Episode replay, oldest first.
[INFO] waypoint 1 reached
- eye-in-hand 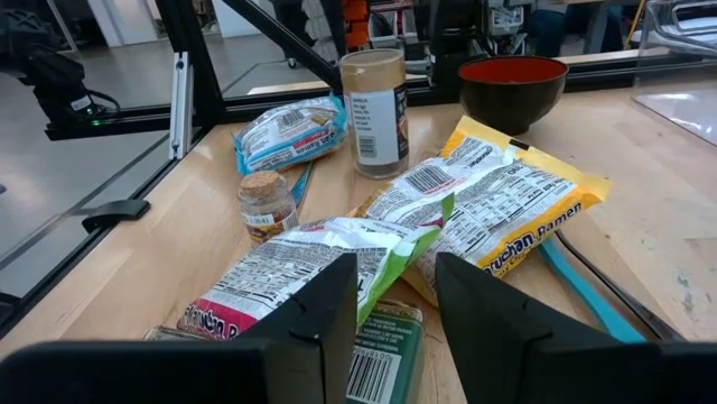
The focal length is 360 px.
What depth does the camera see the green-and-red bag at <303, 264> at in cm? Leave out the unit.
18.1
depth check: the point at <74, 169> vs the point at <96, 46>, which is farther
point at <96, 46>
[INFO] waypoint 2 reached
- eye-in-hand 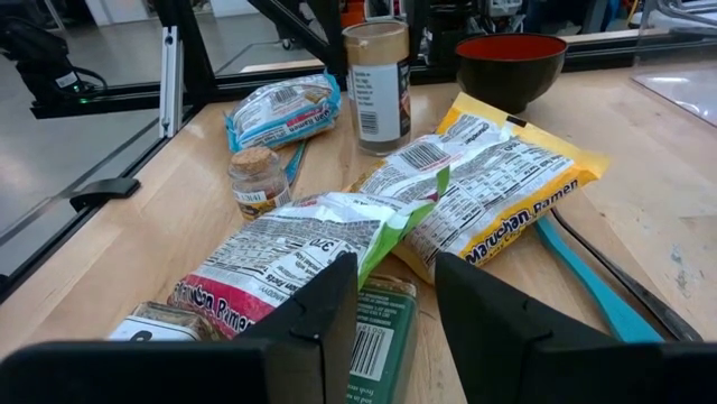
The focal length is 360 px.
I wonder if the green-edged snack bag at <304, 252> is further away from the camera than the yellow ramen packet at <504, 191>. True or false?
false
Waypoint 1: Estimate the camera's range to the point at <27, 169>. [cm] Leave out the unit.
270.5
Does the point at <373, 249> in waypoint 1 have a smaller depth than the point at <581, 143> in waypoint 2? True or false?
true
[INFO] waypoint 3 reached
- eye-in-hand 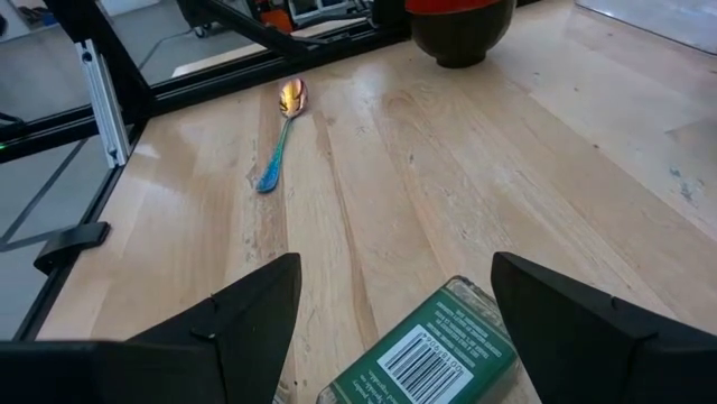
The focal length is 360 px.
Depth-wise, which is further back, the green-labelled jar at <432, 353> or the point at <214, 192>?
point at <214, 192>
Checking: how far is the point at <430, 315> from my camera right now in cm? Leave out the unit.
15.1
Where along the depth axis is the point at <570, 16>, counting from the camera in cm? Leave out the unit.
43.2
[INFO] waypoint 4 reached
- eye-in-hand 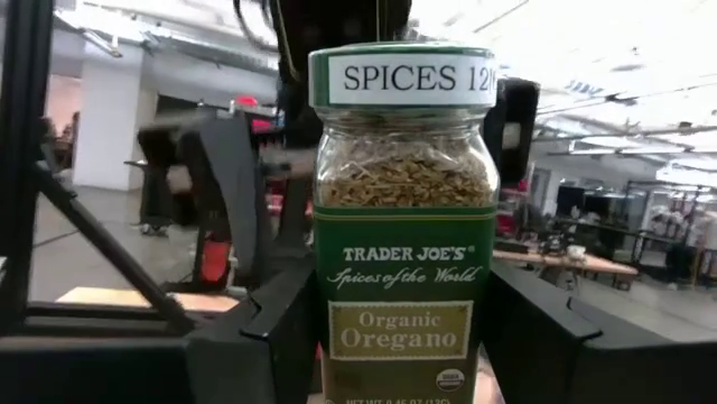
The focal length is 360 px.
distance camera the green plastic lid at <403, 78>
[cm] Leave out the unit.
7.3
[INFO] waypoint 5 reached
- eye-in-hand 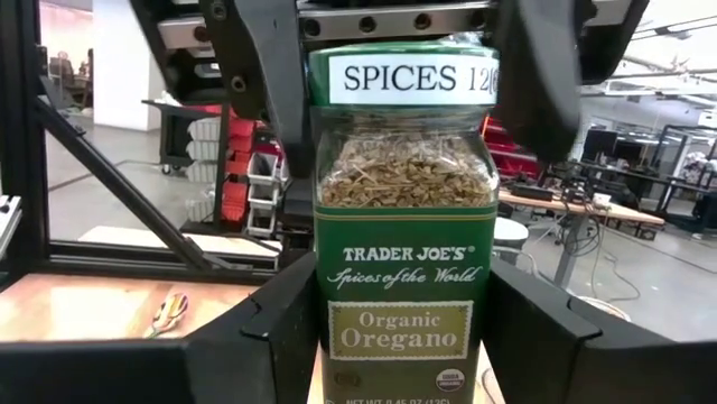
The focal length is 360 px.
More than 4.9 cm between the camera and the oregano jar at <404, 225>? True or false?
true
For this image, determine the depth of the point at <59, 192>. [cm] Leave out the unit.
294.2
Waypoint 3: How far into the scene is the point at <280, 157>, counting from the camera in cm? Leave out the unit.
34.3
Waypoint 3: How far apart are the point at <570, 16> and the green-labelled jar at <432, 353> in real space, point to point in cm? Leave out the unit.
46.6
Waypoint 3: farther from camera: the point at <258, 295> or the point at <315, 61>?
point at <315, 61>
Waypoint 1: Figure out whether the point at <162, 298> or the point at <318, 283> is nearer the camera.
point at <318, 283>
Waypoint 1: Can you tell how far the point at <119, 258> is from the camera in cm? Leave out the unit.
30.5
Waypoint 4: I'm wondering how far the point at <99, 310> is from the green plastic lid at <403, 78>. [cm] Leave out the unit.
64.2
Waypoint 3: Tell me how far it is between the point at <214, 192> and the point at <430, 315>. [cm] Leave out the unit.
24.5
